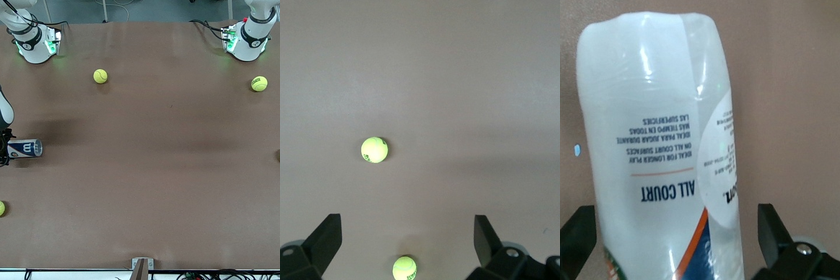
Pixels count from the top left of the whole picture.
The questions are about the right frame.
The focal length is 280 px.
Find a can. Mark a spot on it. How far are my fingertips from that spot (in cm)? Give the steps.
Where the fingertips would meet: at (676, 209), depth ≈ 16.4 cm
Can: at (658, 143), depth ≈ 11.2 cm
Ahead = object depth − fingertip depth = 11.2 − 16.4 = -5.2 cm
Right of the fingertips ≈ -0.4 cm
Down from the fingertips ≈ -4.6 cm
Total distance = √(ahead² + right² + down²) = √((-5.2)² + (-0.4)² + (-4.6)²) = 7.0 cm
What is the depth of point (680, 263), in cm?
11.6
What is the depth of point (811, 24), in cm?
19.8
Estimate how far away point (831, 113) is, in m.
0.209
